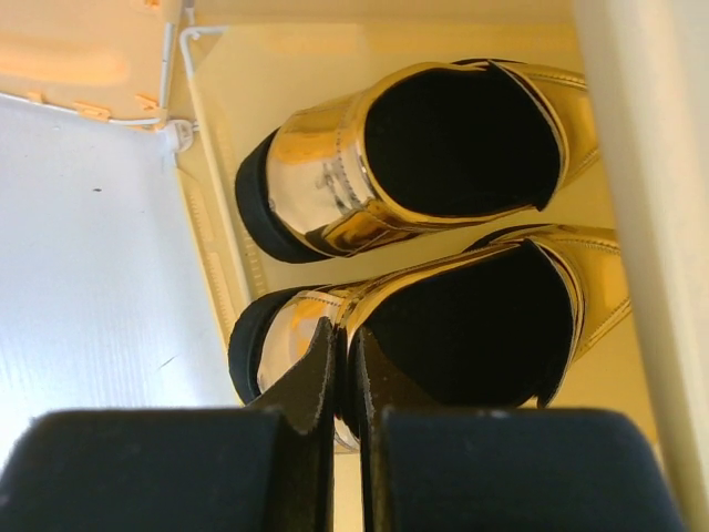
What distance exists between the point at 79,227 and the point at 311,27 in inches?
9.04

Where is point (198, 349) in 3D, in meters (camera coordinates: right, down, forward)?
(-0.128, 0.069, 0.359)

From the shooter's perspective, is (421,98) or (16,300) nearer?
(421,98)

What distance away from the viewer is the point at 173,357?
350 mm

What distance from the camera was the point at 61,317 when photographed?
0.319 m

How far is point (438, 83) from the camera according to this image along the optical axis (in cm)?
18.3

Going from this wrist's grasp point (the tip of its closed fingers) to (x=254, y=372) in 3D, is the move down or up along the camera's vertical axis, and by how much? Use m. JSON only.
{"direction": "down", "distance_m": 0.025}

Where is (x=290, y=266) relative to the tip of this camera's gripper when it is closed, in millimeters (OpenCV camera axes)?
(-31, -21, 83)

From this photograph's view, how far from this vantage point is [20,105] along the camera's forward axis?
0.314 m

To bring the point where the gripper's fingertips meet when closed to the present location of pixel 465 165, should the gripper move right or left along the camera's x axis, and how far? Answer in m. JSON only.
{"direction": "right", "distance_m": 0.050}

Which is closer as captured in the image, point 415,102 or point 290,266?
point 415,102

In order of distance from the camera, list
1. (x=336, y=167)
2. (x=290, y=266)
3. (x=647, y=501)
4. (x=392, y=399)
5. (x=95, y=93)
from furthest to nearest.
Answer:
(x=95, y=93)
(x=290, y=266)
(x=336, y=167)
(x=392, y=399)
(x=647, y=501)

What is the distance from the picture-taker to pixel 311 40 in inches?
9.45

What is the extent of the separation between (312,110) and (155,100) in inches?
6.71

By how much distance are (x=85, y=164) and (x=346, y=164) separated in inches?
10.70

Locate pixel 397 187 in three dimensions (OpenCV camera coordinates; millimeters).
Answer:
(16, -29, 157)

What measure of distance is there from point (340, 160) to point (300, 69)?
109mm

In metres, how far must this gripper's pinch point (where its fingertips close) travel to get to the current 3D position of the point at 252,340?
0.057

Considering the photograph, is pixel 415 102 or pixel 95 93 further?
pixel 95 93

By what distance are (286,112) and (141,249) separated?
18.7 centimetres

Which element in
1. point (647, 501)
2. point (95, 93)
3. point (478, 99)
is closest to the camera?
point (647, 501)

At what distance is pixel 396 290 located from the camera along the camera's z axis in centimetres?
15.1

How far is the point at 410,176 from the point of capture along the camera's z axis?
16.3cm

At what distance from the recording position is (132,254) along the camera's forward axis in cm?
34.1

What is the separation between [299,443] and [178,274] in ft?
1.115

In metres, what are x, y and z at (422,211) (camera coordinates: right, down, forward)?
(0.026, -0.021, 0.164)

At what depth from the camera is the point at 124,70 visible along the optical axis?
0.262 meters
